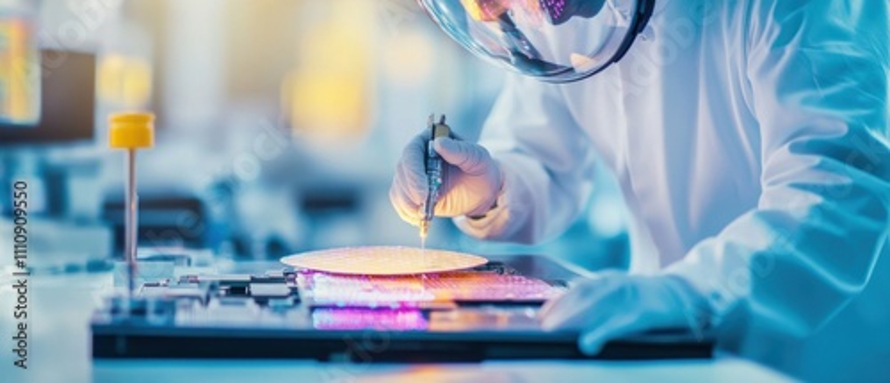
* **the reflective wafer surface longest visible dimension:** 0.21 meters
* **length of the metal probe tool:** 0.14 meters
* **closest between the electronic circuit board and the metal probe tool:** The electronic circuit board
